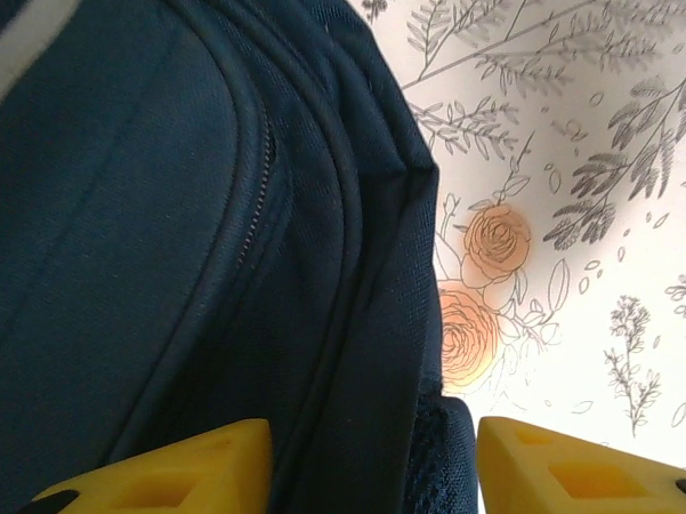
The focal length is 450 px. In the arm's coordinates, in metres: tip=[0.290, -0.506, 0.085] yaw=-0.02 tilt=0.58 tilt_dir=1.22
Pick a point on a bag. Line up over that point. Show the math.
Bag: pixel (247, 257)
Spot straight below the gripper: (367, 427)
Offset right in the image ~ -0.028 m
Offset up in the image ~ 0.040 m
Image right, in the arm's axes = (cos(yaw), sin(yaw)) = (cos(-0.02), sin(-0.02)) = (1.000, -0.020)
Image up, in the arm's axes = (-sin(yaw), cos(yaw)) = (0.020, 1.000)
Move = offset right * image right + offset up * image up = -0.028 * (1.000, -0.020) + 0.040 * (0.020, 1.000) = (-0.027, 0.041) m
New position = tip + move = (0.290, -0.506) + (-0.027, 0.041) = (0.263, -0.465) m
Distance to move = sqrt((-0.027)**2 + 0.041**2) = 0.049 m
Lined up already (within 0.02 m)? 0.049 >= 0.02, so no
